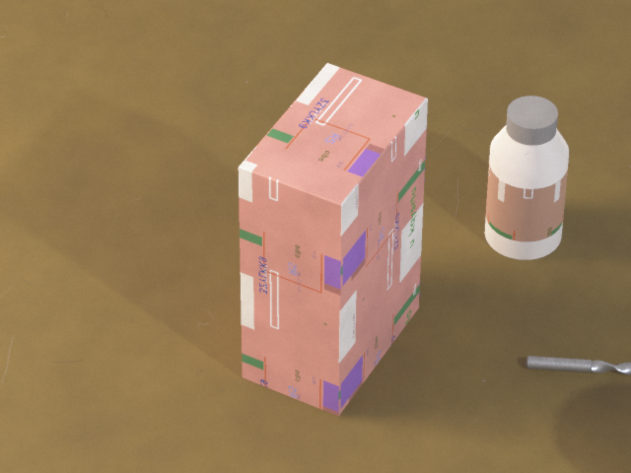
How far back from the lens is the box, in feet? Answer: 4.9 feet
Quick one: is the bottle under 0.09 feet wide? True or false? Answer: false
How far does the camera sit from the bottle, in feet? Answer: 5.4 feet
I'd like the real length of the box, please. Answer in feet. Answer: 0.7 feet
